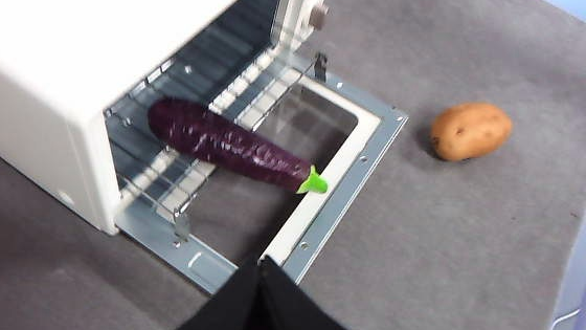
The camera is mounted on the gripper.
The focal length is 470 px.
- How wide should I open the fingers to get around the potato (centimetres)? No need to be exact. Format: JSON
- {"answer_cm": 6}
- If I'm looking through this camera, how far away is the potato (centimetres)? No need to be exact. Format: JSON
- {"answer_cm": 52}
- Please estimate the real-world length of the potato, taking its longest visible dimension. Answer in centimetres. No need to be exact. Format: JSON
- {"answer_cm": 9}
